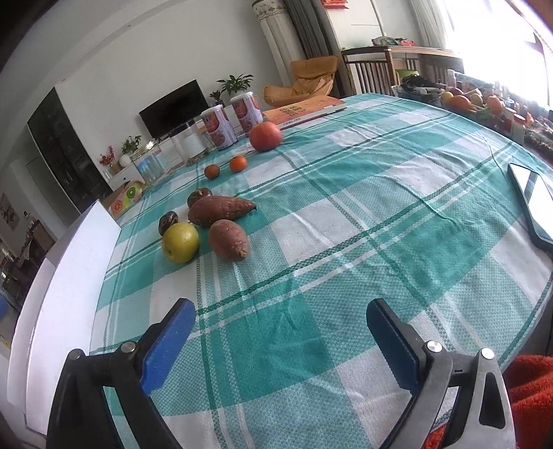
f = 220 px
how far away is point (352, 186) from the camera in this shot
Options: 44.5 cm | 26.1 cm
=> 26.1 cm
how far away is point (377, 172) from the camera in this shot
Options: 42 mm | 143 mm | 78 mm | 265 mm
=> 265 mm
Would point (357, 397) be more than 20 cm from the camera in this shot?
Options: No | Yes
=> No
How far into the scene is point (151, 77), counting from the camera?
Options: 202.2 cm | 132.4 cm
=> 202.2 cm
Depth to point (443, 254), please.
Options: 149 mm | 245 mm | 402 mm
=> 149 mm
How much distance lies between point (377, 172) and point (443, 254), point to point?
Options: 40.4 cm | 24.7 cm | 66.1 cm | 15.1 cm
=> 15.1 cm
